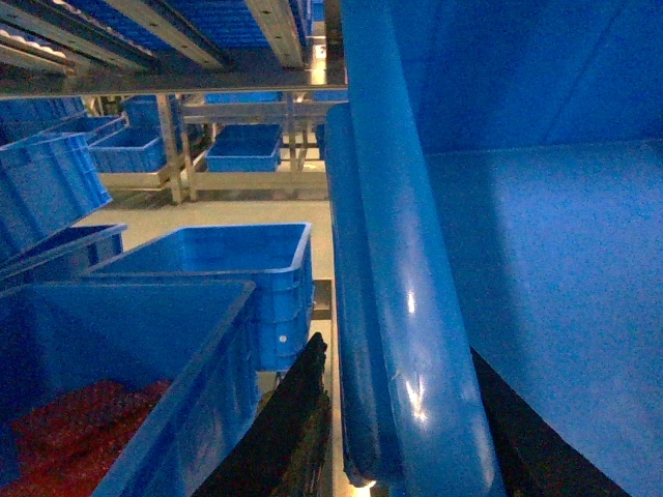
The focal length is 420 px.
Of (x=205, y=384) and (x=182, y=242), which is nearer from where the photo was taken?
(x=205, y=384)

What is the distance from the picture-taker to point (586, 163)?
289 millimetres

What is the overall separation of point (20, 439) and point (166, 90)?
624 millimetres

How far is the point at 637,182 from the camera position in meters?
0.28

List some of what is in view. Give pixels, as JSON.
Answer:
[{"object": "open blue crate", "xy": [222, 275]}]

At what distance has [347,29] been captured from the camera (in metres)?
0.11

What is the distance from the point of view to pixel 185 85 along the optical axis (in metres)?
0.79

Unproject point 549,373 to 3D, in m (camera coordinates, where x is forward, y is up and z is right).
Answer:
(0.225, -0.062, 0.112)

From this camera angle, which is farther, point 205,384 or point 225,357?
point 225,357

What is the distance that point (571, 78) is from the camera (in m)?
0.24

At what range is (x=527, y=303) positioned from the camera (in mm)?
244

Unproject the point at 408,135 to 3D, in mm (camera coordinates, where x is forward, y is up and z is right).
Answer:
(97, 29, 15)

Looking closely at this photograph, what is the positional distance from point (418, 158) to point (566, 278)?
7.92 inches

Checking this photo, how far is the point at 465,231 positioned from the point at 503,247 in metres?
0.03

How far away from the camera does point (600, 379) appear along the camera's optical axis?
0.739ft

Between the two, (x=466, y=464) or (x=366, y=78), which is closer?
(x=466, y=464)

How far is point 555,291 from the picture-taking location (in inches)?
9.78
